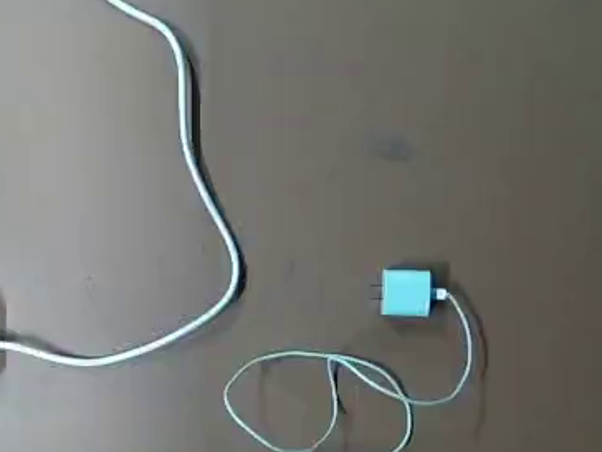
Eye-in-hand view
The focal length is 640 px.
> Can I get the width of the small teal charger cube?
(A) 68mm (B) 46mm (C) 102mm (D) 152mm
B
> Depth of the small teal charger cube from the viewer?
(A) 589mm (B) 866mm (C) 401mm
A
